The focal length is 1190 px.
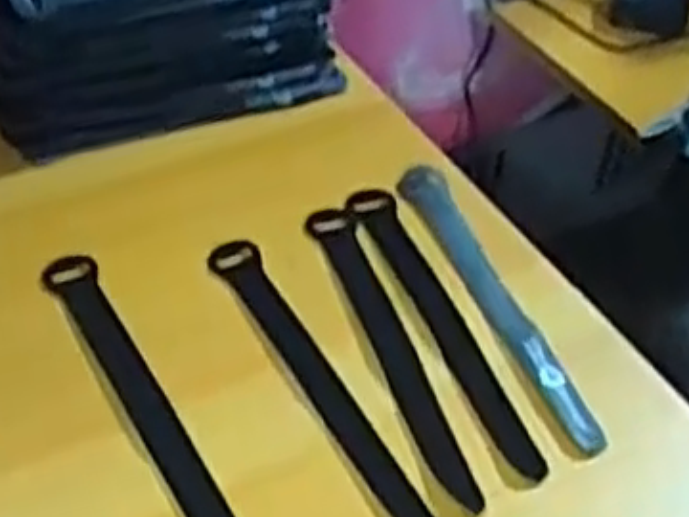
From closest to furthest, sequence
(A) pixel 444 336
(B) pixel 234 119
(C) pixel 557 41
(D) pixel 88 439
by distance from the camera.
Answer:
(D) pixel 88 439, (A) pixel 444 336, (B) pixel 234 119, (C) pixel 557 41

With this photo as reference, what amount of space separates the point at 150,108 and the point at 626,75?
34.7 centimetres

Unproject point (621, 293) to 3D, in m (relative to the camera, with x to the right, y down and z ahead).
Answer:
(0.305, 0.039, 1.323)

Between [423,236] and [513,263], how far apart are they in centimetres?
4.9

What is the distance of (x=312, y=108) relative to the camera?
2.349ft

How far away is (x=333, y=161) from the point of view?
0.678m

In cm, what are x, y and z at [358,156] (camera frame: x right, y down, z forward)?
(0.8, -5.9, 68.2)

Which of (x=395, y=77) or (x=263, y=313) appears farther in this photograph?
(x=395, y=77)

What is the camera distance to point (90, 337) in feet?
1.867

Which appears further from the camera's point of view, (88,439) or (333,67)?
(333,67)

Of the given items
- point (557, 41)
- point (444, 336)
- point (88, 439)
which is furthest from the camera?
point (557, 41)

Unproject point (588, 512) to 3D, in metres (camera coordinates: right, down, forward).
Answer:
(0.106, 0.110, 0.523)

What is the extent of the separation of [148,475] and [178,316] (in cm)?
9.5

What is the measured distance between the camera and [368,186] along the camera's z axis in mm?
665

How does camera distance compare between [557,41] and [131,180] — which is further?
[557,41]

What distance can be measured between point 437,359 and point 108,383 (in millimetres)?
156

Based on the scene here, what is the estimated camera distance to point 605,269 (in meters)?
1.327

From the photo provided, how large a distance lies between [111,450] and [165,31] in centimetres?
24.7

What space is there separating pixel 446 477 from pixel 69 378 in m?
0.178

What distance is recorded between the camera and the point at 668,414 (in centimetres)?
57.4

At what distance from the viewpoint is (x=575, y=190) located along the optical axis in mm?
1324

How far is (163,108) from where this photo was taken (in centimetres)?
67.7

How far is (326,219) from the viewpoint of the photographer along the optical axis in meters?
0.644
